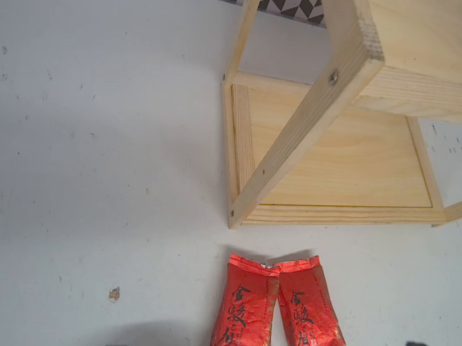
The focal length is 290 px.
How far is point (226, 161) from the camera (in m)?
0.330
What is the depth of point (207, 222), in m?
0.309
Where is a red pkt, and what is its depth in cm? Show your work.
Location: (241, 335)
Edge pixels: (218, 312), (271, 320)
Apparent size = √((271 − 218)² + (320 − 312)²) = 54 px
True size ≈ 5.0 cm
Distance from the camera = focal length × true size ÷ apparent size = 290 × 5.0 ÷ 54 = 26.9 cm
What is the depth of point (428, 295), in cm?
37.4
